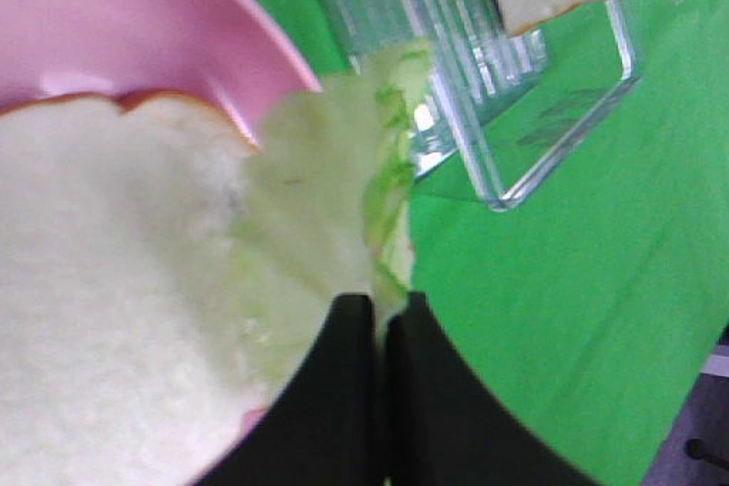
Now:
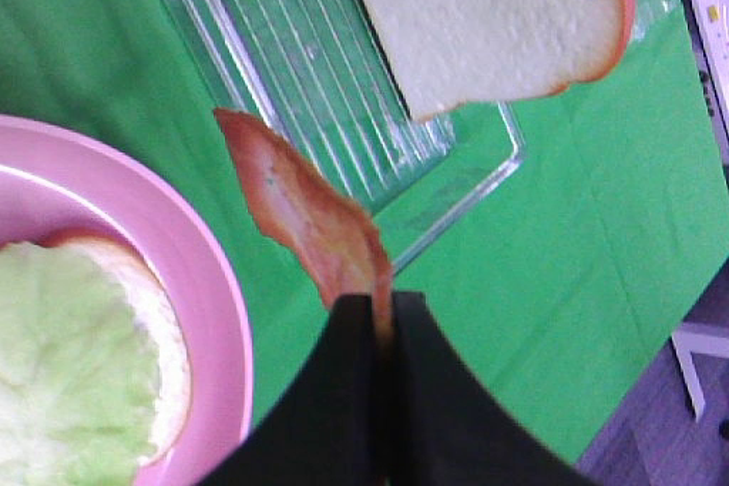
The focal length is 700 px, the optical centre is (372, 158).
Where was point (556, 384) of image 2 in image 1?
[637, 359]
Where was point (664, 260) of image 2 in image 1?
[724, 231]
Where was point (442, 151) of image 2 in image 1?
[533, 75]
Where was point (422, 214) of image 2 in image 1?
[533, 133]
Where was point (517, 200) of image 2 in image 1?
[599, 145]
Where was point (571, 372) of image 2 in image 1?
[650, 347]
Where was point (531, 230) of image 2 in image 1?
[612, 181]
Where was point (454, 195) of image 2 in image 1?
[570, 112]
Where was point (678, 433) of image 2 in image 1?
hidden
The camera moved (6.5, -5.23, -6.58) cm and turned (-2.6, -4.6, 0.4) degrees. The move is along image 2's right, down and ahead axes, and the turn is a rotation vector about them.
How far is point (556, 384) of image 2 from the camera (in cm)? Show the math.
Match in image 1: (637, 359)
Lens distortion: small
With the camera's turn undone = (637, 359) rotated by (2.6, 4.6, -0.4) degrees = (701, 329)
Parallax in x = 701 - 556 = 145 px
Pixels from centre = 701 - 372 = 329 px
Depth = (focal length · move right - pixels from centre · move ahead) / parallax = (700 · 6.5 - 329 · (-6.58)) / 145 = (4550 - (-2164.82)) / 145 = 6714.82 / 145 = 46.3 cm
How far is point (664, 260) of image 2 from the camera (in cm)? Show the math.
Match in image 1: (724, 231)
Lens distortion: small
With the camera's turn undone = (724, 231) rotated by (2.6, 4.6, -0.4) degrees = (796, 199)
Parallax in x = 796 - 664 = 132 px
Pixels from centre = 796 - 372 = 424 px
Depth = (focal length · move right - pixels from centre · move ahead) / parallax = (700 · 6.5 - 424 · (-6.58)) / 132 = (4550 - (-2789.92)) / 132 = 7339.92 / 132 = 55.6 cm
